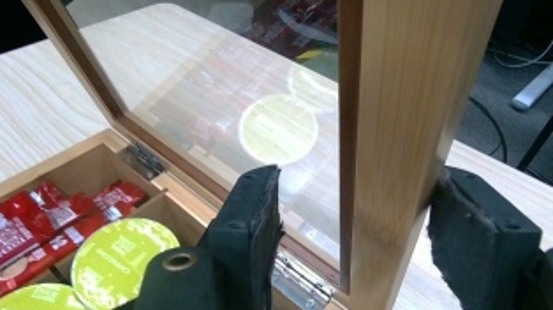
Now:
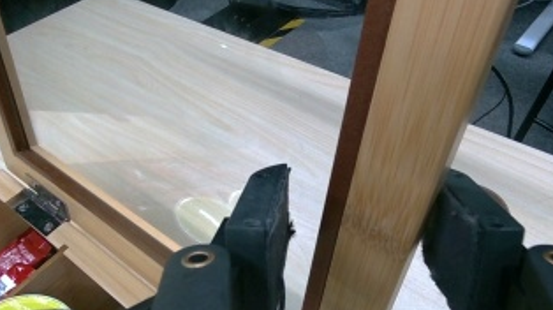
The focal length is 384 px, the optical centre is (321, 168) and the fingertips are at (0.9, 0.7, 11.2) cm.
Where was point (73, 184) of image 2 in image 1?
[162, 146]
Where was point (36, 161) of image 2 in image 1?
[130, 126]
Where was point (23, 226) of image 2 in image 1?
[128, 172]
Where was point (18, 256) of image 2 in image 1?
[119, 196]
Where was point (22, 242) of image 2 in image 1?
[119, 187]
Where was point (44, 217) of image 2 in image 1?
[145, 167]
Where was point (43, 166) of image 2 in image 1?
[135, 131]
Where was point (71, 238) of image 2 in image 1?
[170, 184]
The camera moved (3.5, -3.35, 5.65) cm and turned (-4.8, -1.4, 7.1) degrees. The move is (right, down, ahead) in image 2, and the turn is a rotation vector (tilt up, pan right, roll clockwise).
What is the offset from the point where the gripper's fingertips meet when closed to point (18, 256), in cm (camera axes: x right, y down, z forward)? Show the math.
Same point in image 1: (119, 196)
Lens distortion: small
Without the rotation = (119, 196) rotated by (4.8, 1.4, -7.1) degrees = (135, 187)
Disparity in x = 135 - 18 = 117 px
Pixels from centre = 135 - 321 = -186 px
Depth = (focal length * move right - pixels from centre * move ahead) / disparity = (384 * 3.5 - (-186) * 5.65) / 117 = (1344 - (-1050.9)) / 117 = 2394.9 / 117 = 20.5 cm
Right of the camera ≈ -16.4 cm
Down from the camera ≈ 4.7 cm
From the fingertips = (right, down, depth) - fingertips = (-16.4, 4.7, 20.5) - (0.9, 0.7, 11.2) = (-17.3, 4.0, 9.3) cm
Is that point where the fingertips would close? no
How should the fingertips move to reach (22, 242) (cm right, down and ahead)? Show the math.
Same point in image 1: (119, 187)
Lens distortion: small
Without the rotation = (119, 187) rotated by (4.8, 1.4, -7.1) degrees = (133, 179)
Disparity in x = 133 - 22 = 111 px
Pixels from centre = 133 - 321 = -188 px
Depth = (focal length * move right - pixels from centre * move ahead) / disparity = (384 * 3.5 - (-188) * 5.65) / 111 = (1344 - (-1062.2)) / 111 = 2406.2 / 111 = 21.7 cm
Right of the camera ≈ -17.2 cm
Down from the camera ≈ 4.2 cm
From the fingertips = (right, down, depth) - fingertips = (-17.2, 4.2, 21.7) - (0.9, 0.7, 11.2) = (-18.1, 3.5, 10.5) cm
Is that point where the fingertips would close? no
